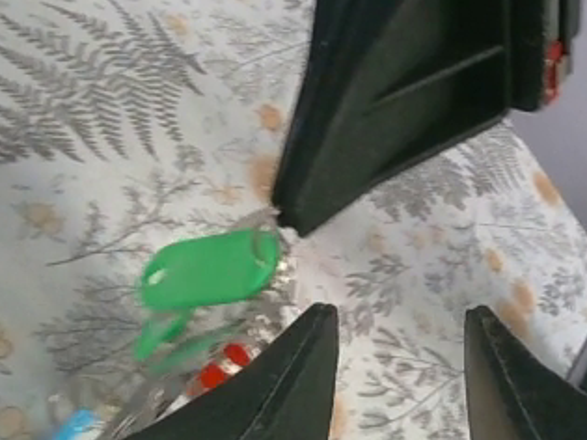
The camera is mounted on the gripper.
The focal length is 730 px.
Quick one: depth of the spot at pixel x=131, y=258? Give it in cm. 36.3
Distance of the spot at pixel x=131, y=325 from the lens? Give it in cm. 34.5
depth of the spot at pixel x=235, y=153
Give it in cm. 44.6
